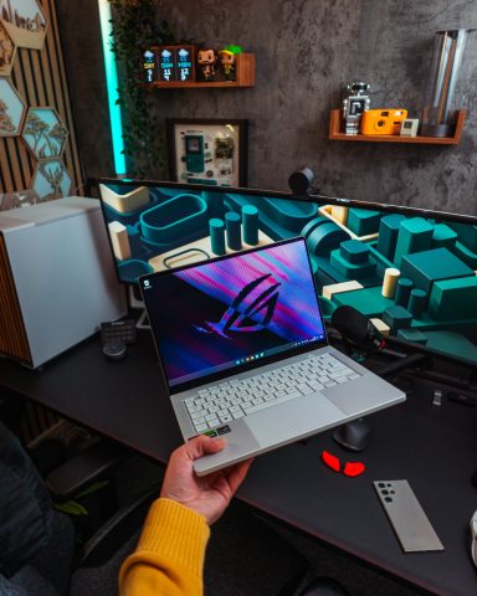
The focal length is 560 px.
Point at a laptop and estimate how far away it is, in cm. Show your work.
Position in the image: (254, 354)
Edge pixels: (157, 272), (333, 426)
Apparent span = √((333 − 157)² + (426 − 272)²) = 234 px
Real span ≈ 38.4 cm
Distance from the camera = focal length × real span ÷ apparent span = 560 × 38.4 ÷ 234 = 91.9 cm
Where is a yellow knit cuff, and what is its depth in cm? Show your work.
Position in the image: (175, 534)
Edge pixels: (149, 512), (203, 558)
Apparent span = √((203 − 149)² + (558 − 512)²) = 71 px
Real span ≈ 8.8 cm
Distance from the camera = focal length × real span ÷ apparent span = 560 × 8.8 ÷ 71 = 69.4 cm
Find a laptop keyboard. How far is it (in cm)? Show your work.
Position in the image: (265, 390)
Edge pixels: (189, 414), (348, 366)
Apparent span = √((348 − 189)² + (414 − 366)²) = 166 px
Real span ≈ 26.5 cm
Distance from the camera = focal length × real span ÷ apparent span = 560 × 26.5 ÷ 166 = 89.4 cm
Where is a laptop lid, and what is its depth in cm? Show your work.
Position in the image: (234, 312)
Edge pixels: (154, 339), (313, 287)
Apparent span = √((313 − 154)² + (339 − 287)²) = 167 px
Real span ≈ 28.0 cm
Distance from the camera = focal length × real span ÷ apparent span = 560 × 28.0 ÷ 167 = 93.9 cm
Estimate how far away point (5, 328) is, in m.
1.073
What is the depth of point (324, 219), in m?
0.995
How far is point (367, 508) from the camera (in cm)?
79.5
